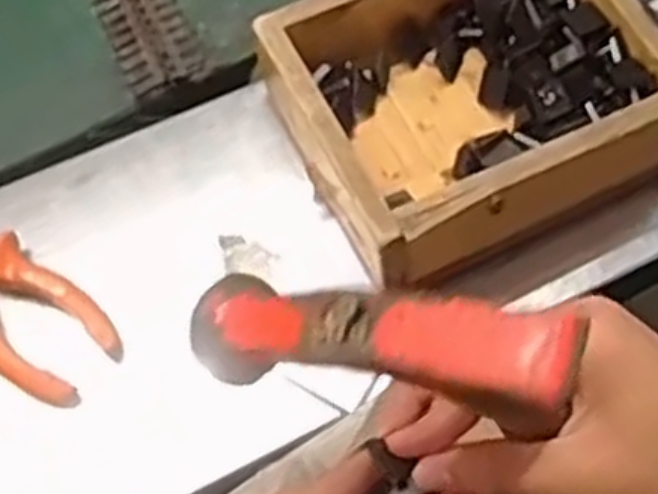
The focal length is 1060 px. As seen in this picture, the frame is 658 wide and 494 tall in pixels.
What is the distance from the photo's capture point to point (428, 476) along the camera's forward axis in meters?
0.379

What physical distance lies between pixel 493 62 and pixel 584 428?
10.07 inches

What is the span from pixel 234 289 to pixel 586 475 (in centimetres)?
13.3

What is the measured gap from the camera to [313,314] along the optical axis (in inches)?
12.49

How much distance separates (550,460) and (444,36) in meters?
0.288

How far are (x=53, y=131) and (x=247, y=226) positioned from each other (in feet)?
0.479

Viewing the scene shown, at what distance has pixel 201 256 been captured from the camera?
0.539 m

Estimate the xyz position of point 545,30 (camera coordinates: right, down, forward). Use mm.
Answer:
(113, -112, 537)

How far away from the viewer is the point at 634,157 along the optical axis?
492mm

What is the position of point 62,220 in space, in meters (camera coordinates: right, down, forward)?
(-0.136, -0.014, 0.565)

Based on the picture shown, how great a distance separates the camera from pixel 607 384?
352 millimetres

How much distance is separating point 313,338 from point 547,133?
25.3cm

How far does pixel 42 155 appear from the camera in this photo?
60.6cm

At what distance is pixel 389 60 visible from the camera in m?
0.569

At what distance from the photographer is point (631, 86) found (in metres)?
0.515

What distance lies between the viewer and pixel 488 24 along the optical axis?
1.830ft

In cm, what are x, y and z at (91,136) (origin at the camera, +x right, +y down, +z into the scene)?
(-13.2, -6.3, 61.0)
